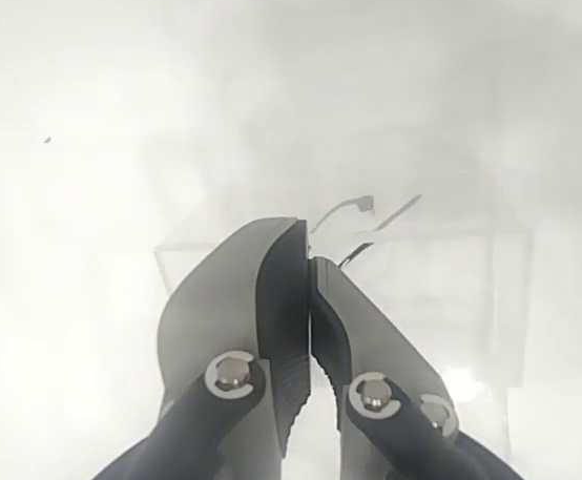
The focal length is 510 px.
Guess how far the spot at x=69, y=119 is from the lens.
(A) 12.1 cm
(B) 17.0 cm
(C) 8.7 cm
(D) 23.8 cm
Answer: B
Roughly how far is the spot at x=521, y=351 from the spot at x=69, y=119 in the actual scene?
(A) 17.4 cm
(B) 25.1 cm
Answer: A
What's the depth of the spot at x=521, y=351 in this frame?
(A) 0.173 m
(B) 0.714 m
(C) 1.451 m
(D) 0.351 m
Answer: A
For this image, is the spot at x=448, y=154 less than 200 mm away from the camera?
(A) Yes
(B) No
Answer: A
